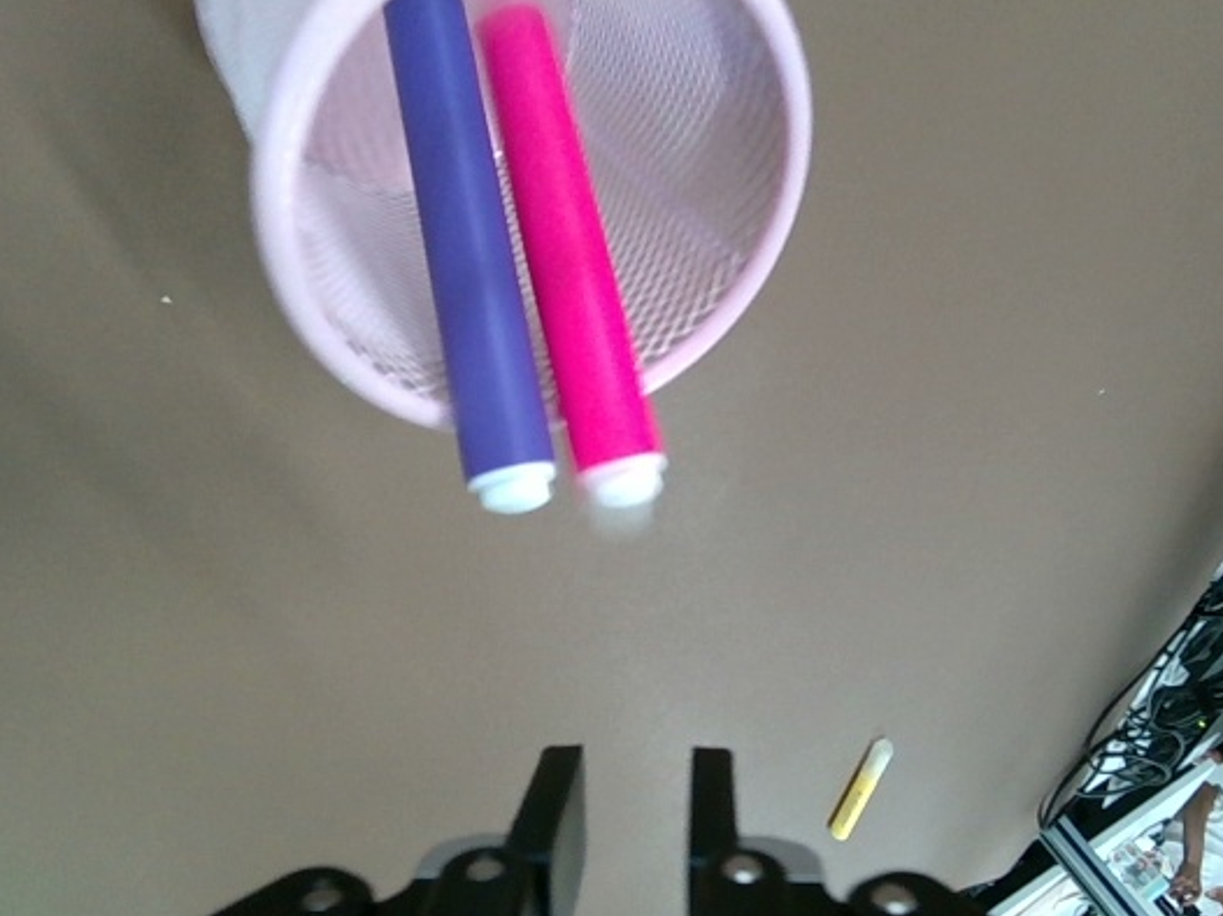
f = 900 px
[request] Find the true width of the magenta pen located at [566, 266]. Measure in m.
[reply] Just about 0.014 m.
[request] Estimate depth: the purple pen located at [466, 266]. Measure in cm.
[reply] It's about 14.8 cm away.
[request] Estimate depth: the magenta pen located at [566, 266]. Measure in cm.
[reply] Estimated at 14.9 cm.
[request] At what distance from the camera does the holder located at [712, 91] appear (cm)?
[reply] About 16.8 cm.
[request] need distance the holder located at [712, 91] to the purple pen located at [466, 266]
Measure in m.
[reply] Estimated: 0.059 m.
